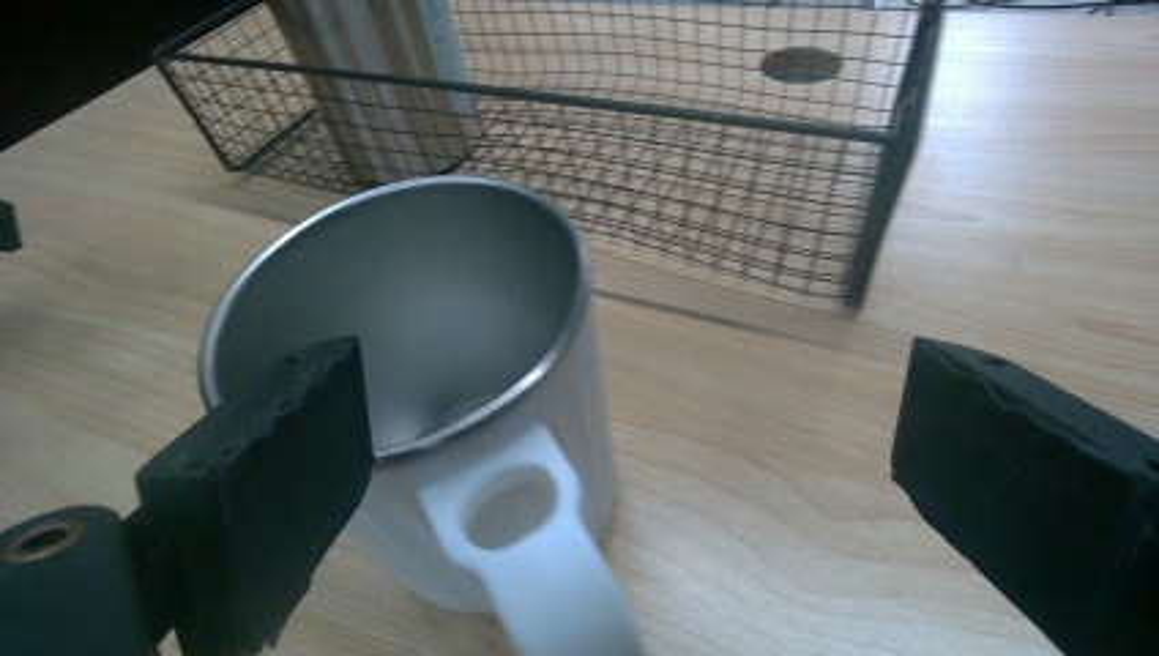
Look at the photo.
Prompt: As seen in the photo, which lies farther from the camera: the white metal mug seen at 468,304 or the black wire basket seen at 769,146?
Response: The black wire basket.

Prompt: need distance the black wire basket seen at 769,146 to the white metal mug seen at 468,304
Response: 21cm.

